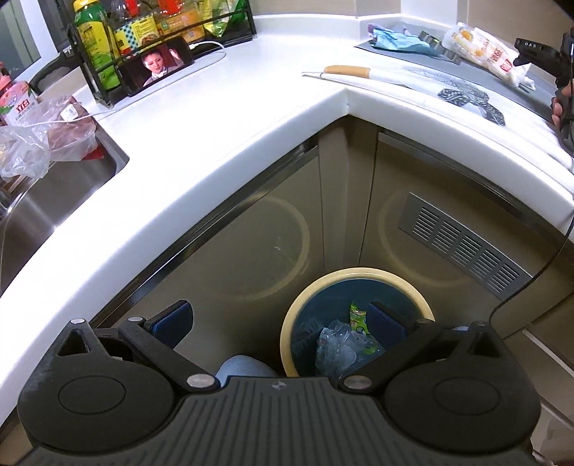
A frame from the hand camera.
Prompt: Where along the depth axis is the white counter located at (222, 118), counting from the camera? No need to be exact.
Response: It's about 27 centimeters away.

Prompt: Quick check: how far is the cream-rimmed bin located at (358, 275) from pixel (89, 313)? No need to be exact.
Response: Looks like 46 centimeters.

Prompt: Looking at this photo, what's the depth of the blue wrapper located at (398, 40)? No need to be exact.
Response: Somewhere near 33 centimeters.

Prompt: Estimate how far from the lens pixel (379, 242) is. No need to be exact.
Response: Around 49 centimeters.

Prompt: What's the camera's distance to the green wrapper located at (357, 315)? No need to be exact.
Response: I'd estimate 59 centimeters.

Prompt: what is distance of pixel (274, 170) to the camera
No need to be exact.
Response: Roughly 29 centimeters from the viewpoint.

